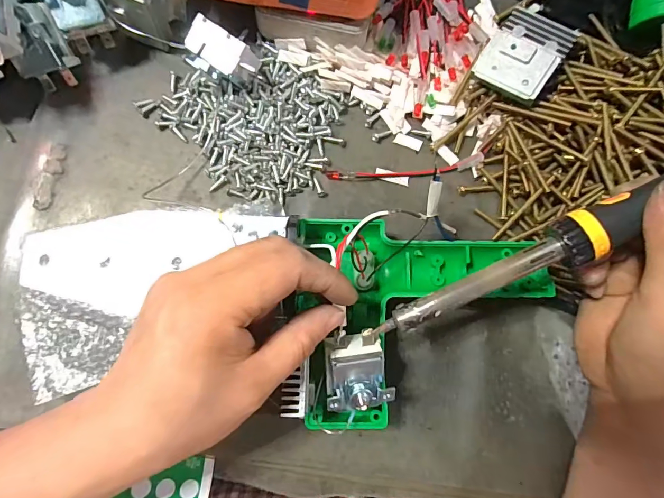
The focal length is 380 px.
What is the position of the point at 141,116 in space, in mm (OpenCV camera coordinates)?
(-126, -88, 257)

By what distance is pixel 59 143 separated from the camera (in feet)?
0.825

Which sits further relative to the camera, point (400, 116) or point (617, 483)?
point (400, 116)

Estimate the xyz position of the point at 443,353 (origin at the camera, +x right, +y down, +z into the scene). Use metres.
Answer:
(0.072, 0.066, 0.241)

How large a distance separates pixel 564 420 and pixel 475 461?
2.50 inches

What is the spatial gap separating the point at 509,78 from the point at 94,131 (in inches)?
10.75

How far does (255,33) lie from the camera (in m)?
0.270

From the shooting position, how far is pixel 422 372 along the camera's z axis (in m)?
0.239

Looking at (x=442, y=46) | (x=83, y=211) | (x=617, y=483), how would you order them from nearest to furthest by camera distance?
(x=617, y=483)
(x=83, y=211)
(x=442, y=46)

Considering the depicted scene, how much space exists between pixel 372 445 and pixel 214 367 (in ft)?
0.432

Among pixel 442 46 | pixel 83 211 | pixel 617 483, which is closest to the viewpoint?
pixel 617 483

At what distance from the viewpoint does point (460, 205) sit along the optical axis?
10.24 inches

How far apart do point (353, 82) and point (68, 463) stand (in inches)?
10.00

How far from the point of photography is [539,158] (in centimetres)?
25.3

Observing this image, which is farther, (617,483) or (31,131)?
(31,131)

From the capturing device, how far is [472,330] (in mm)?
244

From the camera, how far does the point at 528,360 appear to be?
0.798 feet

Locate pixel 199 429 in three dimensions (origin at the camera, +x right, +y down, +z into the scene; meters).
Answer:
(-0.052, 0.071, 0.152)

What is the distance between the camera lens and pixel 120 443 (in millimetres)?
148

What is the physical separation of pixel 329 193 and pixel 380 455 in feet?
0.550

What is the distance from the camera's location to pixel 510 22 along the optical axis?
0.251 m

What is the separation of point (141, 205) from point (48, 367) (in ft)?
0.344
